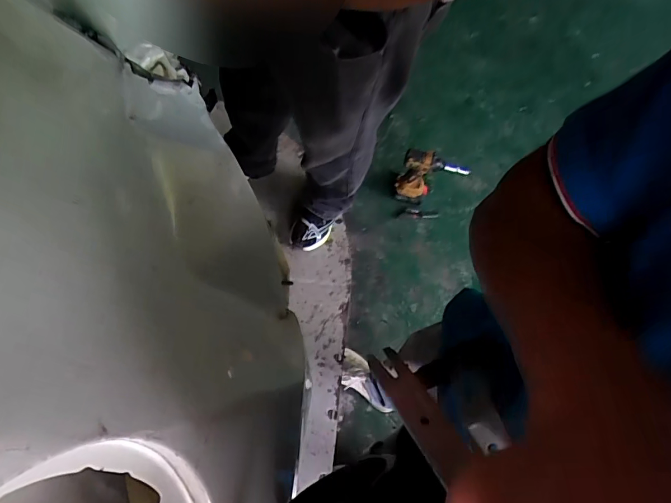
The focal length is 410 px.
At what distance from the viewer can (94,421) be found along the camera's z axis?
0.146 metres

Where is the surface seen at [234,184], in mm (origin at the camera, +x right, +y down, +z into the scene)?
(-92, -60, 368)

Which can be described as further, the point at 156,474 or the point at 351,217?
the point at 351,217

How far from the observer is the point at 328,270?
4.151 ft

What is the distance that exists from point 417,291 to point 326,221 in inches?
17.19

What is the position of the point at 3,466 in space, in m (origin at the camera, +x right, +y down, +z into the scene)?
(-0.096, 0.062, 0.110)

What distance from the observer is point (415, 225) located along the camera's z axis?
1.563 meters

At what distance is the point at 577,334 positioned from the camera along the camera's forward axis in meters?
0.267

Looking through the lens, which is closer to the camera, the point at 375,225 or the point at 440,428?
the point at 440,428

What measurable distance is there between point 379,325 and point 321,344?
13.86 inches

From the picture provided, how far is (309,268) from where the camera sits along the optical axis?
130.8 centimetres

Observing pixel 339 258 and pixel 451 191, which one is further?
pixel 451 191

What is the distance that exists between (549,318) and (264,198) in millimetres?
1151

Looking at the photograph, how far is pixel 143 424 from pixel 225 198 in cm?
22.9

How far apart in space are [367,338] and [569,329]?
119.5 cm

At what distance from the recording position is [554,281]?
0.965 ft

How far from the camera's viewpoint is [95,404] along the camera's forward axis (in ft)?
0.494

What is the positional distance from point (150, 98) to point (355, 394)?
3.905 feet

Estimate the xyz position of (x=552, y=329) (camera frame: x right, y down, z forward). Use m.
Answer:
(0.137, 0.050, 0.282)

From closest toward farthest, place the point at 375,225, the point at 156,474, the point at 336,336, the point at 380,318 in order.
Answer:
the point at 156,474
the point at 336,336
the point at 380,318
the point at 375,225

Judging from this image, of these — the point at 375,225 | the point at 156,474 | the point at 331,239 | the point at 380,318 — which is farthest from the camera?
the point at 375,225

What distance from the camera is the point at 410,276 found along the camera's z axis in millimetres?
1494

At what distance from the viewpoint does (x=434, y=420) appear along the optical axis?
0.232 metres
